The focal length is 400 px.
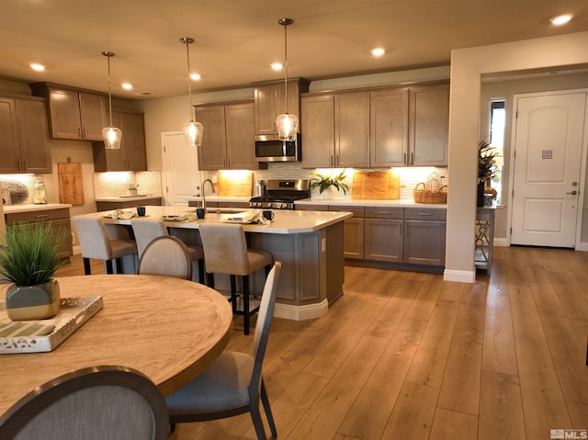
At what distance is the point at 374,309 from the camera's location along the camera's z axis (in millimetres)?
3729

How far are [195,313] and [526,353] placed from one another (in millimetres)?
2409

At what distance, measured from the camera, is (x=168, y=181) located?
7.22m

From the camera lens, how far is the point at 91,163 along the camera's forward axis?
665 cm

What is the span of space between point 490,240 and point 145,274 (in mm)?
3887

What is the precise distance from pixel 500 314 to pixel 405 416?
186 centimetres

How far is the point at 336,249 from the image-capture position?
3.88 m

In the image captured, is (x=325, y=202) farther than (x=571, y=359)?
Yes

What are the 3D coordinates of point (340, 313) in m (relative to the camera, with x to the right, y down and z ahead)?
(0.42, 0.84, 3.61)

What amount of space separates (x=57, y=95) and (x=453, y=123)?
530cm

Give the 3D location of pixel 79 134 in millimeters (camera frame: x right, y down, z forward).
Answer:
(-3210, -1278, 6027)

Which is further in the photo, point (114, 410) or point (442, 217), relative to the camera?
point (442, 217)

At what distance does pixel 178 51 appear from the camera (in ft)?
14.1

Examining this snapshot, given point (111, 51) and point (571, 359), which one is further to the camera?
point (111, 51)

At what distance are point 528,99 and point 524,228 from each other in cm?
195

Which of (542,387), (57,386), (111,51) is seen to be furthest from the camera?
(111,51)

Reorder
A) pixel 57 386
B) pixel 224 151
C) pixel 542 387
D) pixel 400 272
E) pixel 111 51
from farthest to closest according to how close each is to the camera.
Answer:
pixel 224 151 > pixel 400 272 > pixel 111 51 > pixel 542 387 > pixel 57 386

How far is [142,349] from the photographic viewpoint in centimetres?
129

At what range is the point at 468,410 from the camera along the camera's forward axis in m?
2.17

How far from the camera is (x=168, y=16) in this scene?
10.8 ft

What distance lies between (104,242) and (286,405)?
7.44 ft

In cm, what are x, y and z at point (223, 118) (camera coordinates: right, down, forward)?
(-109, -159, 627)

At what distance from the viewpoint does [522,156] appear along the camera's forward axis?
243 inches
